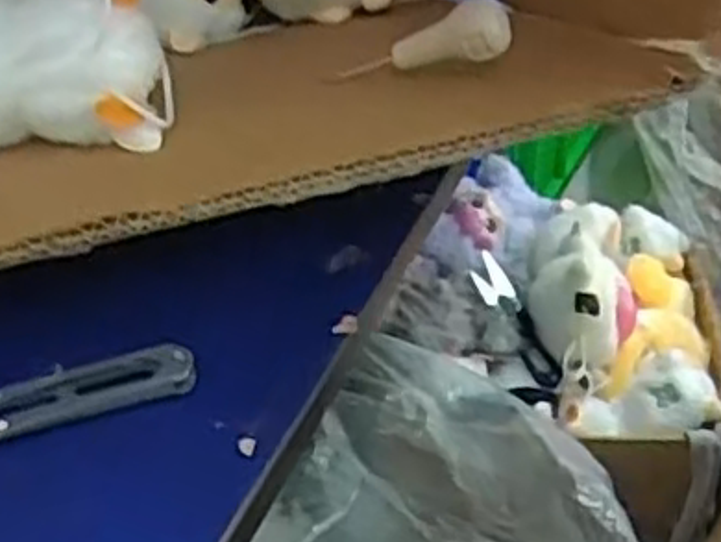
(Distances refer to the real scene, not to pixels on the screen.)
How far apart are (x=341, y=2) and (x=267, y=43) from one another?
0.042 m

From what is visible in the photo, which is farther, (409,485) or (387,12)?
(409,485)

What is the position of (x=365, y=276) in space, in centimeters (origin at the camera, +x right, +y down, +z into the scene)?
(0.2, 0.2, 42.9)

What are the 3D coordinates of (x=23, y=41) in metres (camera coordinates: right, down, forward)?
(-0.119, -0.081, 0.407)

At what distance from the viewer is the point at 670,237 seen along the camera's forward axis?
0.954 m

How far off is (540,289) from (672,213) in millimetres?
197

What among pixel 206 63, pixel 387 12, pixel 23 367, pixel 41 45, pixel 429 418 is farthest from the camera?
pixel 429 418

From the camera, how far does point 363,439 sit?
774 mm

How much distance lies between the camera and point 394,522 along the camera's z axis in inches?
31.06

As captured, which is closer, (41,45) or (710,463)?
(41,45)

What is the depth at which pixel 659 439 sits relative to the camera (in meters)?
0.783

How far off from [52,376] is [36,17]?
132 mm

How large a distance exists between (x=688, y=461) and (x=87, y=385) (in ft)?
1.751

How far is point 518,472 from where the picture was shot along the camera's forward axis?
74.6cm

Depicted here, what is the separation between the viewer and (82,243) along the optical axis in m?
0.363

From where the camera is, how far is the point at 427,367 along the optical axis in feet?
2.599

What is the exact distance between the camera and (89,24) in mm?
402

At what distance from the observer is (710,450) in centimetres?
77.7

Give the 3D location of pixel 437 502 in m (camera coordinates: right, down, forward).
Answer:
(0.053, 0.161, 0.779)

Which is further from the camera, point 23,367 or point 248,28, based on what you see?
point 248,28

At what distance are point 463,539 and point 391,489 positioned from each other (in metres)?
0.060

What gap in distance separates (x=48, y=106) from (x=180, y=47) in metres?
0.148

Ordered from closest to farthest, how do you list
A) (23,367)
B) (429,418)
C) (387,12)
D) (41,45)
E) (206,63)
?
(23,367), (41,45), (206,63), (387,12), (429,418)
